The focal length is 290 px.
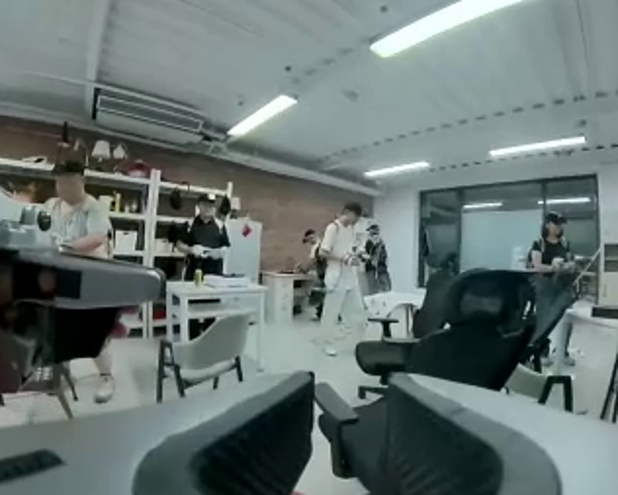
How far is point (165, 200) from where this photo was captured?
12.241ft

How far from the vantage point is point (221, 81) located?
2.89m

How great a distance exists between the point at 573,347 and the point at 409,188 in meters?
3.60

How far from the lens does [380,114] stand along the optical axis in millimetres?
3396

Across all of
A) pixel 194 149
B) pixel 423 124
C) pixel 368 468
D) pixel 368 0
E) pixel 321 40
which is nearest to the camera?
pixel 368 468

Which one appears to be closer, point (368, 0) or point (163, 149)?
point (368, 0)

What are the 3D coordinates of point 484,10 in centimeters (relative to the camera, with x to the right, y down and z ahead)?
(93.2, -131.6, 116.9)

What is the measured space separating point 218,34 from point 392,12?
1.44 meters

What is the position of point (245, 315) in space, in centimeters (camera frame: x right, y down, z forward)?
(-35.5, 37.9, 162.3)

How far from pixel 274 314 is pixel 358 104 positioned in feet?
11.09

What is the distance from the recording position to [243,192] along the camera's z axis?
477.4 cm

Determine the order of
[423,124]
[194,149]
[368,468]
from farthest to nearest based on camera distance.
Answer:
1. [194,149]
2. [423,124]
3. [368,468]

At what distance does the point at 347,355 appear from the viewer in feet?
10.46

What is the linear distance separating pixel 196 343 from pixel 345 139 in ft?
12.47

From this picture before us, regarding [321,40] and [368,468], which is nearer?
[368,468]

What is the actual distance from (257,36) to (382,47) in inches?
45.03

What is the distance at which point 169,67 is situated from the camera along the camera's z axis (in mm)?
2624

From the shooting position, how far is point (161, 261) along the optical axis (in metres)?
3.65

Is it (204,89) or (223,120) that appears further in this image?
(223,120)

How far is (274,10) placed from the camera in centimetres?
184.5

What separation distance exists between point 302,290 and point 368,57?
405.4 cm

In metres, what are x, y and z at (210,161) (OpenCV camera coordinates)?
(-1.554, -1.320, 4.435)

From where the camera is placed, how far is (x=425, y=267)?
15.308 feet
